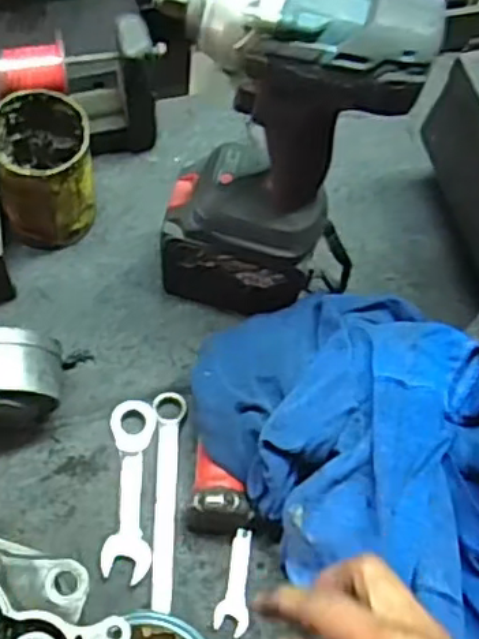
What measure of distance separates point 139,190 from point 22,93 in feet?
0.489

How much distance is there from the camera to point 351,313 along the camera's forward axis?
1.840 feet

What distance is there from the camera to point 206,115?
0.717m

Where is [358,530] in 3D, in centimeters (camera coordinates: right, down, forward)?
(7.6, 13.6, 49.6)

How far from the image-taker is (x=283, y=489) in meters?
0.520

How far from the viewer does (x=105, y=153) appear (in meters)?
0.685

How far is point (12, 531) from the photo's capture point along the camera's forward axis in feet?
1.780

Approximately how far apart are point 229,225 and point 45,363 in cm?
16.1

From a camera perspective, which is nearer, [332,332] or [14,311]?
[332,332]

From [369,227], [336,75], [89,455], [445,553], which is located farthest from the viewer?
[369,227]

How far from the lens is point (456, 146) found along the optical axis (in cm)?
61.9

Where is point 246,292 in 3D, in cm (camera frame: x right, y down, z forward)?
(0.5, -2.1, 60.5)

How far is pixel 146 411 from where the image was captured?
0.585 meters

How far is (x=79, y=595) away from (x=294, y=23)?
31.9 cm

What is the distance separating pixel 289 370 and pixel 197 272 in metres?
0.123

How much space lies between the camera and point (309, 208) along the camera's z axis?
0.536 m

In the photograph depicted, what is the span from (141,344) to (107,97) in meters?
0.221

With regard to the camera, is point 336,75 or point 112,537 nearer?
point 336,75

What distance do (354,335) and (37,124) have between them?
0.303 metres

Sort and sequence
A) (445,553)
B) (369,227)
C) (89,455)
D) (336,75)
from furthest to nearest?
(369,227) > (89,455) > (445,553) > (336,75)

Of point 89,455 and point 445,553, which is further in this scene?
point 89,455

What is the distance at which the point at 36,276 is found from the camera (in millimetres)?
634

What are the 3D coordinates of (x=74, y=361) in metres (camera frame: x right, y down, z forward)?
(-0.132, 0.033, 0.602)
